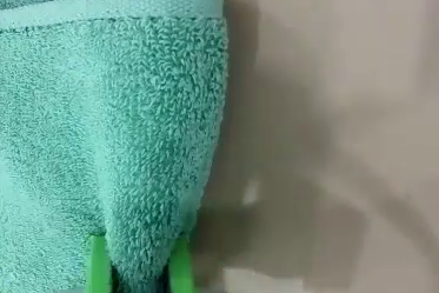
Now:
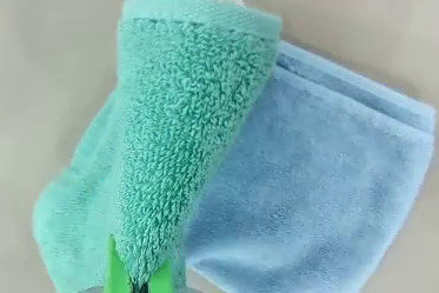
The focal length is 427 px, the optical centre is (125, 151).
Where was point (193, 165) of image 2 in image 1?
moved
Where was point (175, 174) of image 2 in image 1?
moved
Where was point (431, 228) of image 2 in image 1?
out of view
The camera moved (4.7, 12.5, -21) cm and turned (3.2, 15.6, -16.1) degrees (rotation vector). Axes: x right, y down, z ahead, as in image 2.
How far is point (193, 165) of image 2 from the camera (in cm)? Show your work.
Same point in image 1: it moved, so can't triangulate
Depth by eye ≈ 13.6 cm
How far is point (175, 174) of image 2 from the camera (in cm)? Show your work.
Same point in image 1: it moved, so can't triangulate
Depth by eye ≈ 13.5 cm
